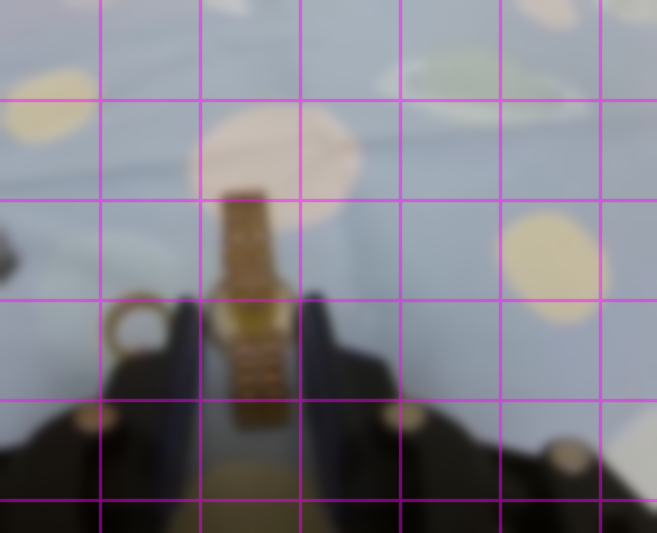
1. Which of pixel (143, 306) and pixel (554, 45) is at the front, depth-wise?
pixel (143, 306)
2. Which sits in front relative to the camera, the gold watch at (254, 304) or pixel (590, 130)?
the gold watch at (254, 304)
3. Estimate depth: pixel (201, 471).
0.115 meters
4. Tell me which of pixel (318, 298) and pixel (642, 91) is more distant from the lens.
pixel (642, 91)
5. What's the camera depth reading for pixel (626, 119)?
0.173 meters
